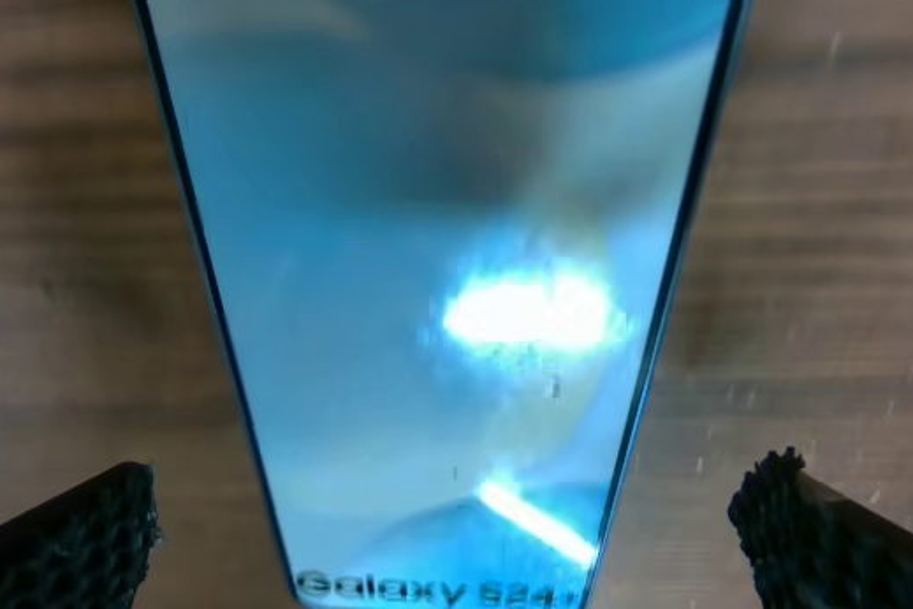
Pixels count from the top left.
- Measured only along the gripper's pointing direction, how far away from the fingertips is the phone, in centimeters?
- 1.6 centimetres
- Compute the x-y correction (gripper frame, no approach) needed to point the gripper at the phone. Answer in centimeters.
- 0.3 centimetres right / 5.7 centimetres up
